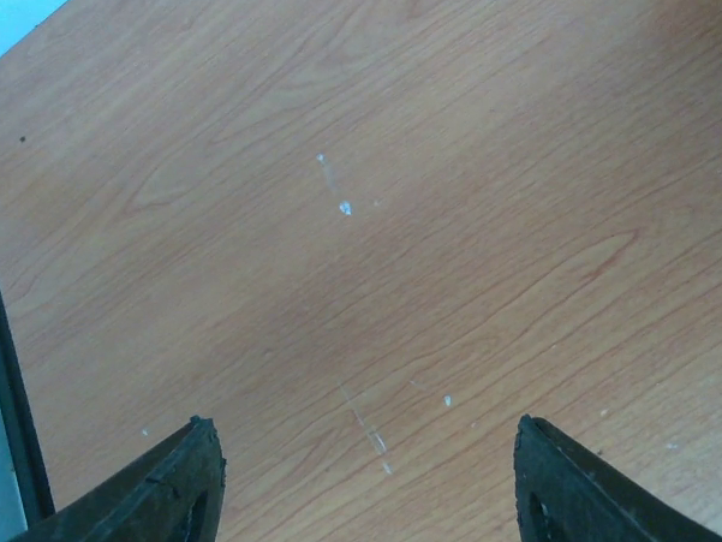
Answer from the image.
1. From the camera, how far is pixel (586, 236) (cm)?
20.5 centimetres.
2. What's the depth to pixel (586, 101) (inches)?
That's 8.6 inches.
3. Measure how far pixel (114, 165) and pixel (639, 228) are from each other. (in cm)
I'd say 30.0 centimetres.
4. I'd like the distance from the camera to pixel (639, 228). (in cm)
That's 19.9 centimetres.
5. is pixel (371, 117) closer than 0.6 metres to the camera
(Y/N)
Y
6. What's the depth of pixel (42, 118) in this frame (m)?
0.335 metres from the camera.
